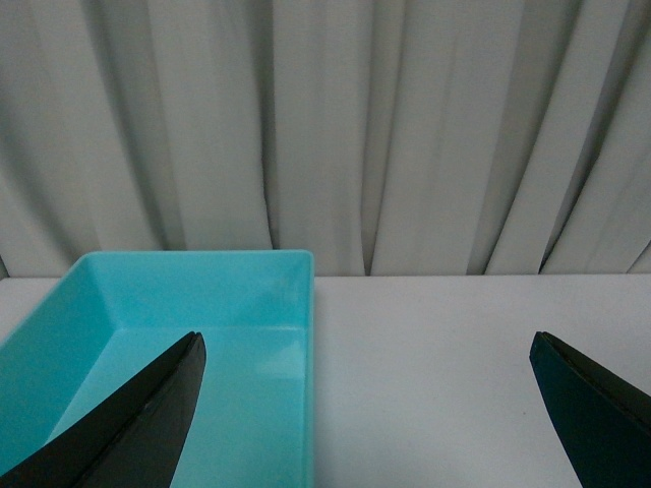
Input: Where along the depth axis is the spot at [105, 28], counting from the camera?
(A) 30.6 in (B) 15.8 in
Output: B
Input: Tell me which of the spot at [138, 381] and the spot at [440, 226] is more distant from the lens.
(A) the spot at [440, 226] (B) the spot at [138, 381]
Output: A
Input: How far is the spot at [105, 28] away from the spot at [50, 160]?
(A) 15.4 in (B) 7.1 in (C) 71.4 in (D) 33.1 in
Output: B
Input: The spot at [50, 160] — depth?
(A) 32.6 in (B) 94.2 in (C) 19.2 in (D) 55.4 in
Output: C
Input: Give the depth of the spot at [572, 66] relative to the camera.
(A) 24.4 in (B) 16.3 in (C) 10.9 in (D) 7.3 in
Output: B
Input: Tell me if the spot at [110, 365] is farther away than the spot at [424, 309].
(A) Yes (B) No
Output: B
Input: Measure the spot at [110, 365] to the spot at [424, 309], straight line.
(A) 2.8 in (B) 4.8 in (C) 14.3 in (D) 8.3 in
Output: C
